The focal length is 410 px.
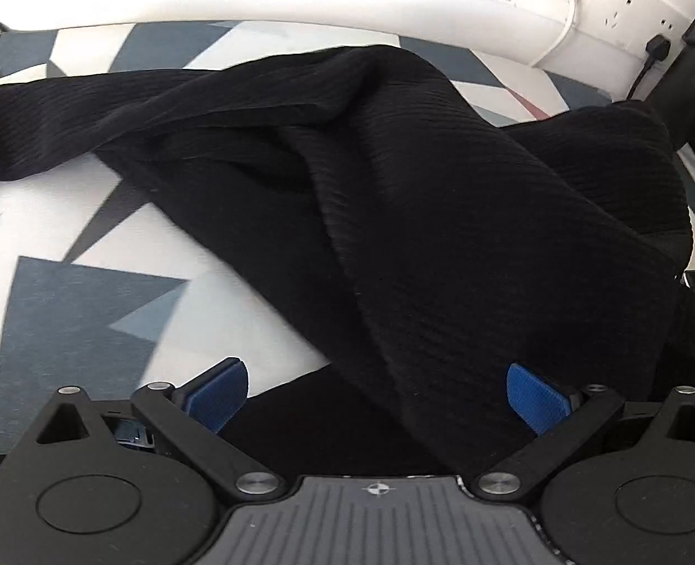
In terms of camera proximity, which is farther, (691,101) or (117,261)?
(691,101)

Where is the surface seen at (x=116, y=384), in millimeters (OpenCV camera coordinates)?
(-116, 51, 180)

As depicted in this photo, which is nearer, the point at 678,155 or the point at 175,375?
the point at 175,375

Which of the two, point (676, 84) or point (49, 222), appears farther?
point (676, 84)

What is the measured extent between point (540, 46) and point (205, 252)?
1.380ft

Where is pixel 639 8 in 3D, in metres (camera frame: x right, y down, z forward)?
(0.336, -0.320, 0.312)

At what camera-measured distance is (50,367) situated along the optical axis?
0.17 metres

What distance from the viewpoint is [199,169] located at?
232 mm

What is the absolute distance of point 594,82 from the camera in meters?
0.42

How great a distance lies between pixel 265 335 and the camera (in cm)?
21.0

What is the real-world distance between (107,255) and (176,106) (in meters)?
0.09

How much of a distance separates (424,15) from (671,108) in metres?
0.33

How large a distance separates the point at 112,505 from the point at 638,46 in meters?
0.60

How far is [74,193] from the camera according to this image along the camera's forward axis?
227mm

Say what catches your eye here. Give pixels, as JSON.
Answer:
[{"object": "black ribbed garment", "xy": [420, 230]}]

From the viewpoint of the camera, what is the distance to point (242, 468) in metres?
0.07

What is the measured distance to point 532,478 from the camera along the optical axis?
0.199ft

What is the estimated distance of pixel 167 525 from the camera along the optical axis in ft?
0.16
